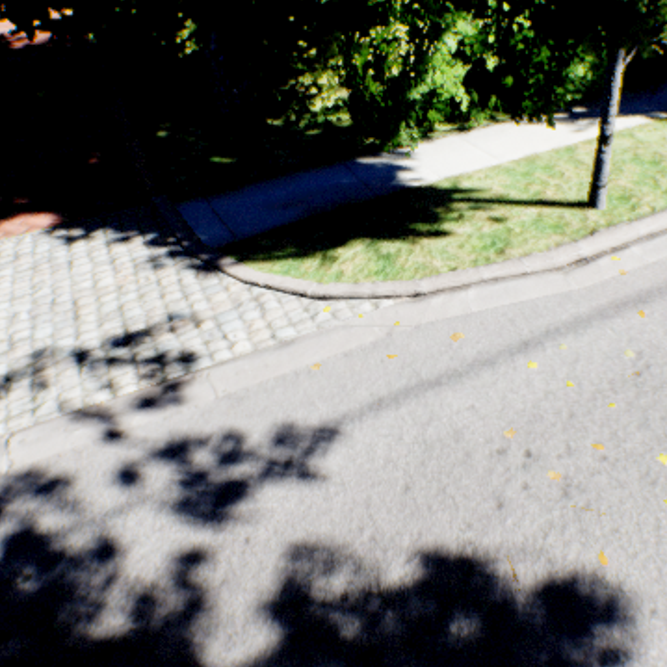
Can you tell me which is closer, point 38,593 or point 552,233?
point 38,593

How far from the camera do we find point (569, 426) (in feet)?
12.5

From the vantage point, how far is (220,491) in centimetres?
387

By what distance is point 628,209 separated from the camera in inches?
226

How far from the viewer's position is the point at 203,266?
19.5ft

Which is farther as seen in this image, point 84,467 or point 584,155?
point 584,155

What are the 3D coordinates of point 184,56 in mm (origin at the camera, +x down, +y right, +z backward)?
(-4971, -2586, -10810)

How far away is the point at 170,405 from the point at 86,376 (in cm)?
83

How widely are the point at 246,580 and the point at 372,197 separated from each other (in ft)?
14.4

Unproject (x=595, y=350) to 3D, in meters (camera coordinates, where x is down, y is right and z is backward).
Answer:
(0.13, 2.02, -4.34)

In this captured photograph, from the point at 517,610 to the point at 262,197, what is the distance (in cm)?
523

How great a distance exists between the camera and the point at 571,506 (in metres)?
3.37

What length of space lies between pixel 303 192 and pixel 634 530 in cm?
504

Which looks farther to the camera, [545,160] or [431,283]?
[545,160]

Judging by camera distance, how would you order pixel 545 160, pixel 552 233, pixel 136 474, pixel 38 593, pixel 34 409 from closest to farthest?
1. pixel 38 593
2. pixel 136 474
3. pixel 34 409
4. pixel 552 233
5. pixel 545 160

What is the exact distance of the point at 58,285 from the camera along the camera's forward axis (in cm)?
601

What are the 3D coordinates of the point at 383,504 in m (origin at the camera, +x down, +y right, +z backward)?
(1.01, 0.32, -3.60)

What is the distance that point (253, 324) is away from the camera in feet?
16.9

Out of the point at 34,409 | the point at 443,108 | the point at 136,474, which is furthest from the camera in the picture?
the point at 443,108

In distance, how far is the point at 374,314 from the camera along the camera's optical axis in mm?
5047

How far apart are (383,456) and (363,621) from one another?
104cm

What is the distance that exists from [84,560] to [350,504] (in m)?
1.50

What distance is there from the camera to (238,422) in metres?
4.30
